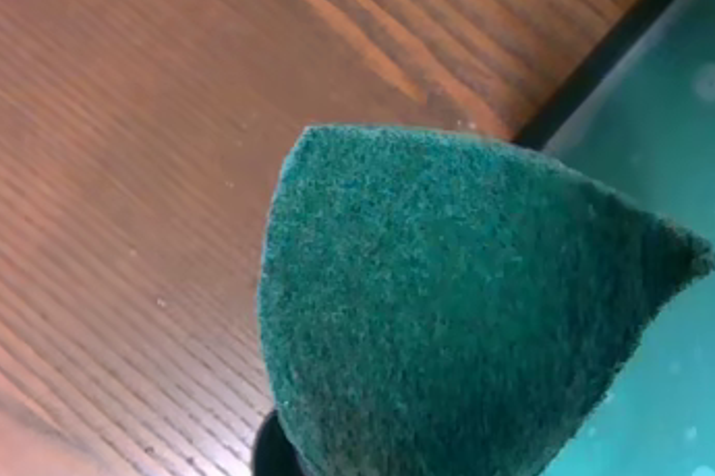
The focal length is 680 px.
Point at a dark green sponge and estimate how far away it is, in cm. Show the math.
Position in the image: (471, 278)
Edge pixels: (299, 452), (543, 156)
Size in the image = sqrt((543 - 299)^2 + (452 - 156)^2) = 384 px
True size: about 5.3 cm
Depth = focal length * true size / size in the image = 680 * 5.3 / 384 = 9.4 cm
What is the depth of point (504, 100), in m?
0.254
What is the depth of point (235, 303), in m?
0.253
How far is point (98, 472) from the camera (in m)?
0.252
